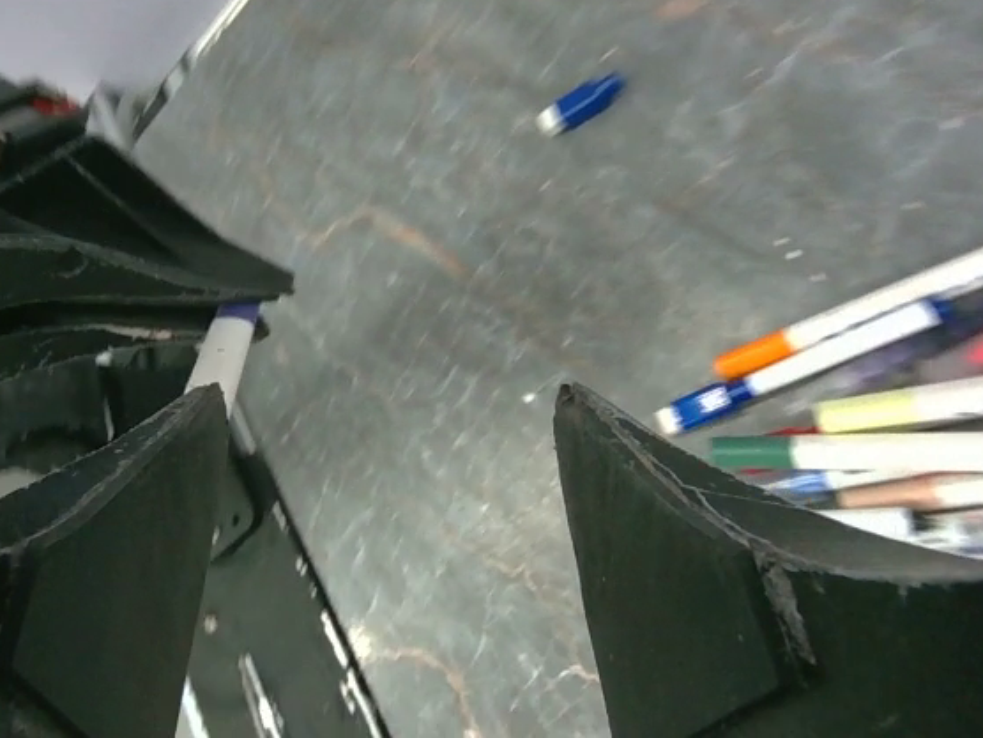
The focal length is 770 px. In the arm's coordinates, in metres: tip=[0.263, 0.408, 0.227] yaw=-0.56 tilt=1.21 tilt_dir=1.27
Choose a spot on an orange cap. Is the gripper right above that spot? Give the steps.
Orange cap: pixel (746, 358)
Going straight down, the gripper lands at: (684, 455)
Gap right in the image: about 0.031 m
Gap up in the image: about 0.037 m
Image right, in the arm's axes = (cos(yaw), sin(yaw)) = (cos(-0.56), sin(-0.56)) = (0.847, -0.531)
Image up, in the arm's axes = (-sin(yaw), cos(yaw)) = (0.531, 0.847)
Move = gap right * image right + gap up * image up = 0.031 * (0.847, -0.531) + 0.037 * (0.531, 0.847) = (0.046, 0.015) m
New position = tip + move = (0.263, 0.408) + (0.046, 0.015) = (0.309, 0.423) m
Distance to move = sqrt(0.046^2 + 0.015^2) = 0.048 m
Lined up (within 0.02 m)? 0.048 >= 0.02, so no
